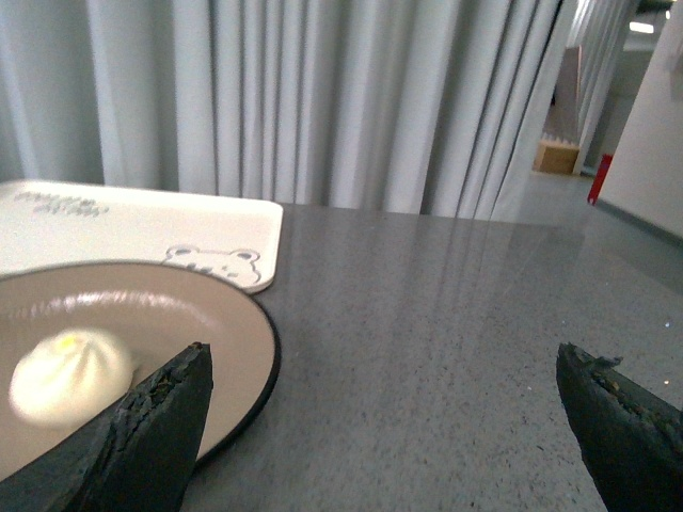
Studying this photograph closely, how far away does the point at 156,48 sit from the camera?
604 mm

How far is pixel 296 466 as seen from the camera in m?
0.243

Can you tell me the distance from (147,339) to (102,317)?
42 mm

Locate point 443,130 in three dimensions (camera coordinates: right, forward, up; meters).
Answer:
(0.165, 0.692, 0.213)

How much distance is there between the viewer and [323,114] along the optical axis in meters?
0.657

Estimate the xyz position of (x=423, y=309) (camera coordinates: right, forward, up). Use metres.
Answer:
(0.081, 0.427, -0.049)

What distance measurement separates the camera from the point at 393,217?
26.93 inches

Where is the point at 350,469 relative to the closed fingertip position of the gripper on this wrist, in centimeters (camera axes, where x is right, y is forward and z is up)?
(-0.3, 14.5, -9.9)

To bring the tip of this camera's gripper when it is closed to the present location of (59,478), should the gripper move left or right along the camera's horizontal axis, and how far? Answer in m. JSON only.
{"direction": "left", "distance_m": 0.048}

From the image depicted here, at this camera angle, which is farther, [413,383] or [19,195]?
[19,195]

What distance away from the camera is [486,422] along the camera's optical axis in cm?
29.2

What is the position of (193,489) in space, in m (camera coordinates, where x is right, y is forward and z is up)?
(-0.078, 0.223, -0.121)

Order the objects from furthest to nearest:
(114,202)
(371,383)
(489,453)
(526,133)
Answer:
(526,133)
(114,202)
(371,383)
(489,453)

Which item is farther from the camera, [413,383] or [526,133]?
[526,133]

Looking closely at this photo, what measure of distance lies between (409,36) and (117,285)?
1.789 ft

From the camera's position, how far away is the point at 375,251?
552 millimetres

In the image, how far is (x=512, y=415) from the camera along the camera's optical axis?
0.302m

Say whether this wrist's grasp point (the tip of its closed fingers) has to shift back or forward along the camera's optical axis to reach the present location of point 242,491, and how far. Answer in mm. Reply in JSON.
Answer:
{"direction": "forward", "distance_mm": 124}

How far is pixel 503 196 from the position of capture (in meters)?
0.719

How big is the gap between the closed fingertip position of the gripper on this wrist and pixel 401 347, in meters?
0.273

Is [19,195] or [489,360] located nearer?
[489,360]

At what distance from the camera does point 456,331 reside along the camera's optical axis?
1.299 feet

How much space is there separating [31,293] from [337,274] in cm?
28.1

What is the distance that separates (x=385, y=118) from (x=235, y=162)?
25.0cm

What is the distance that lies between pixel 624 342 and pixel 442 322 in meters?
0.182

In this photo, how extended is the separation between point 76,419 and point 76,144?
57.8 centimetres

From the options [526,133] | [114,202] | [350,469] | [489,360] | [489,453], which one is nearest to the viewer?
[350,469]
